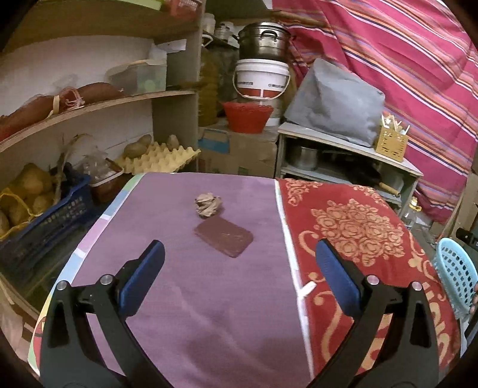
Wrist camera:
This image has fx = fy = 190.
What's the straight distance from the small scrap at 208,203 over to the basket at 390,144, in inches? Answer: The distance from the small scrap at 208,203 to the basket at 390,144 is 32.6 inches.
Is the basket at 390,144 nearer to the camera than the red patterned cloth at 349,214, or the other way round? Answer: Between the red patterned cloth at 349,214 and the basket at 390,144, the one closer to the camera is the red patterned cloth.
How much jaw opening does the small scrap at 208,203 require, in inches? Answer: The breadth of the small scrap at 208,203 is about 1.8 inches.
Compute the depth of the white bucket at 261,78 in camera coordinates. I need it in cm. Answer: The distance between the lens and the white bucket at 261,78 is 81.4 centimeters.
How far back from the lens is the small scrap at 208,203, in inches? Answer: From the lens, the small scrap at 208,203 is about 12.7 inches away.
